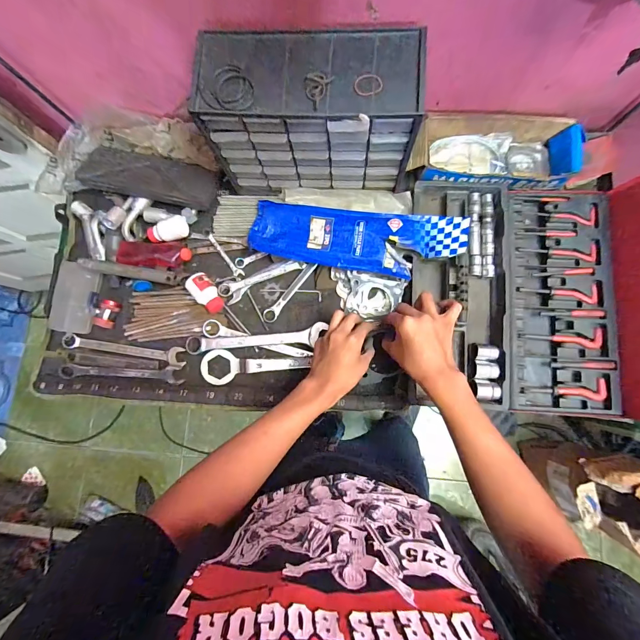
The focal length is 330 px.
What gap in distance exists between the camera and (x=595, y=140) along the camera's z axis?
0.571 metres

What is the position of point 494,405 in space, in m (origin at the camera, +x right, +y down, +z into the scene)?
(0.280, 0.137, 0.522)

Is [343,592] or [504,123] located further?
[504,123]

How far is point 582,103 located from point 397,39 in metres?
0.361

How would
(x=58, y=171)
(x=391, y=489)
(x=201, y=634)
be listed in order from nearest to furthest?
(x=201, y=634), (x=391, y=489), (x=58, y=171)

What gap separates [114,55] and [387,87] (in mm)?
427

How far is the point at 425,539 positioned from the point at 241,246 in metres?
0.520

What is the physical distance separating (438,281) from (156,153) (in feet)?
1.843

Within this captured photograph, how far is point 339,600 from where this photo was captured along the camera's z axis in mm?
201

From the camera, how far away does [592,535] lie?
1135mm

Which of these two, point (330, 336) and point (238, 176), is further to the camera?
point (238, 176)

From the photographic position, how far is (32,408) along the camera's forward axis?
128.6 centimetres

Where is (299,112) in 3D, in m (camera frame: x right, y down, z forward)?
(-0.027, -0.265, 0.414)

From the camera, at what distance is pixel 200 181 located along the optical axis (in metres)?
0.598

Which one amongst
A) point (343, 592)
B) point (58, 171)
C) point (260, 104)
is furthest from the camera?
point (58, 171)

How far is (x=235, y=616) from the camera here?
182mm

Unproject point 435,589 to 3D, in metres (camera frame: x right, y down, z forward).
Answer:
(0.078, 0.182, 0.220)

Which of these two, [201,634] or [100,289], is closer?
[201,634]

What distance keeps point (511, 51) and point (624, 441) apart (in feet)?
4.101

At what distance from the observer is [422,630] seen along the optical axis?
0.615ft

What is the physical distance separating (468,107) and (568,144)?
6.93 inches

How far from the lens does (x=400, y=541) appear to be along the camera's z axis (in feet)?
0.872

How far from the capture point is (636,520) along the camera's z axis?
0.863 meters
